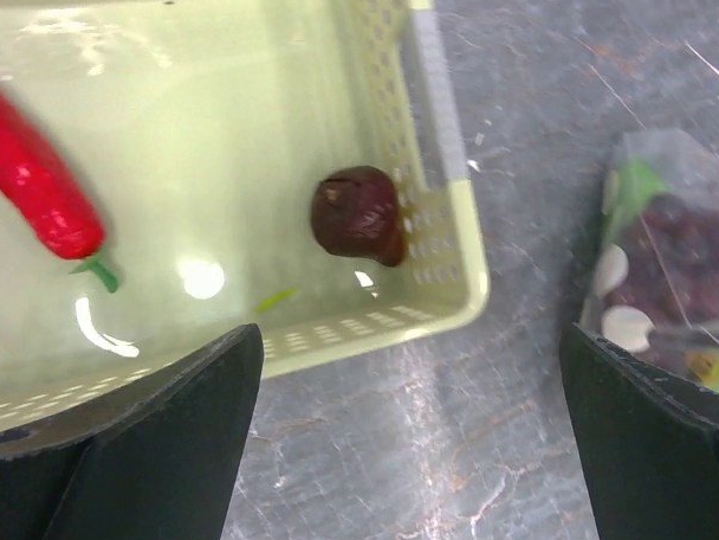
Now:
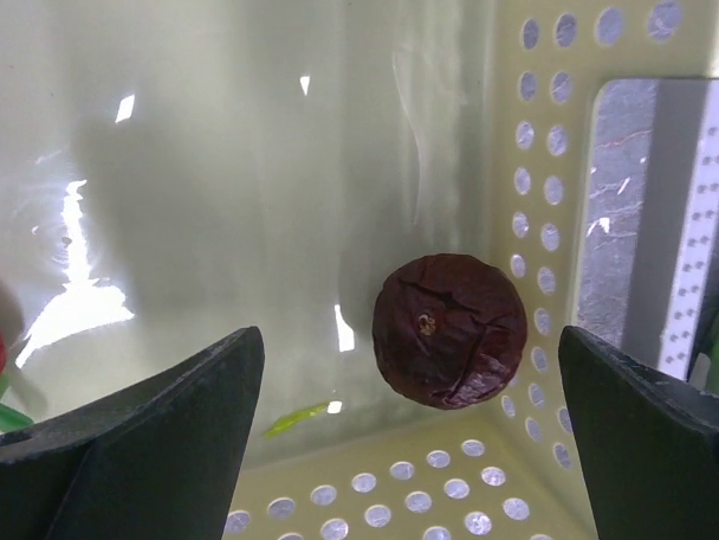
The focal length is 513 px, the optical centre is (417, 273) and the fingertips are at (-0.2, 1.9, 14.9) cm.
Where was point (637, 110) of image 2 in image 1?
[470, 92]
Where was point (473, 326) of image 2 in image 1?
[357, 189]
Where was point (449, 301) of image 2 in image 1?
[342, 180]
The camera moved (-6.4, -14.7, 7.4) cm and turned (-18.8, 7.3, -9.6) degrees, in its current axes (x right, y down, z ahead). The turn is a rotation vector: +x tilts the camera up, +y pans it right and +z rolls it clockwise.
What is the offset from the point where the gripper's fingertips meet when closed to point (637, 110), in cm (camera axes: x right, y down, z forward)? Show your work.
Same point in image 1: (470, 92)
Lens distortion: small
With the camera's turn undone = (470, 92) rotated by (18.8, -7.3, 9.6) degrees = (459, -118)
Shift in y = -118 - 110 = -228 px
Pixels from centre = -118 - 273 = -391 px
Depth = (focal length * move down - pixels from centre * move ahead) / shift = (513 * (-14.7) - (-391) * 7.4) / (-228) = (-7541.1 - (-2893.4)) / (-228) = -4647.7 / (-228) = 20.4 cm
Right of the camera = (x - centre x) * depth / focal length = (637 - 417) * 20.4 / 513 = 8.7 cm
Down from the camera = (y - centre y) * depth / focal length = (110 - 273) * 20.4 / 513 = -6.5 cm
From the fingertips = (right, down, depth) - fingertips = (8.7, -6.5, 20.4) - (-0.2, 1.9, 14.9) = (8.9, -8.4, 5.5) cm
Between the fingers? no
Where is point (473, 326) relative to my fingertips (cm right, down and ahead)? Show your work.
Same point in image 1: (357, 189)
Lens distortion: small
With the camera's turn undone = (357, 189) rotated by (18.8, -7.3, 9.6) degrees = (310, -22)
Shift in y = -22 - 326 = -348 px
Pixels from centre = -22 - 273 = -295 px
Depth = (focal length * move down - pixels from centre * move ahead) / shift = (513 * (-14.7) - (-295) * 7.4) / (-348) = (-7541.1 - (-2183)) / (-348) = -5358.1 / (-348) = 15.4 cm
Right of the camera = (x - centre x) * depth / focal length = (473 - 417) * 15.4 / 513 = 1.7 cm
Down from the camera = (y - centre y) * depth / focal length = (326 - 273) * 15.4 / 513 = 1.6 cm
From the fingertips = (right, down, depth) - fingertips = (1.7, 1.6, 15.4) - (-0.2, 1.9, 14.9) = (1.9, -0.3, 0.5) cm
Between the fingers? yes
